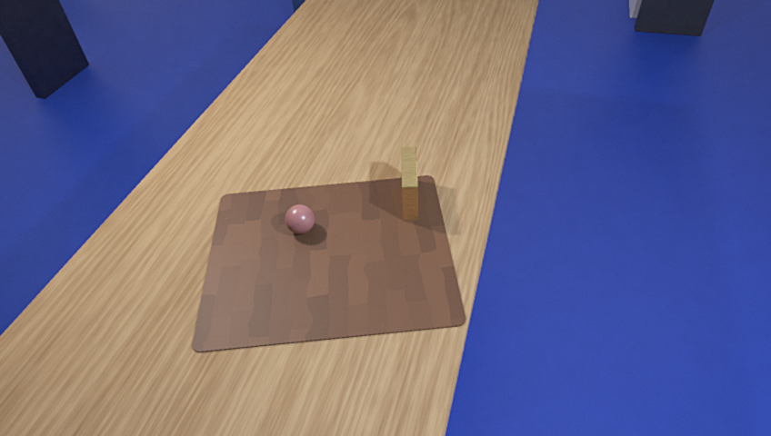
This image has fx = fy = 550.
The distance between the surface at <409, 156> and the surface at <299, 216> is 19 centimetres.
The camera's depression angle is 44°.
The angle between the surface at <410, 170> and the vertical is 90°.
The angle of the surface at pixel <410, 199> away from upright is 0°.
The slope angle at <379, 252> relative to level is 0°.
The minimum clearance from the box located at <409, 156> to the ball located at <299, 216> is 13 centimetres.
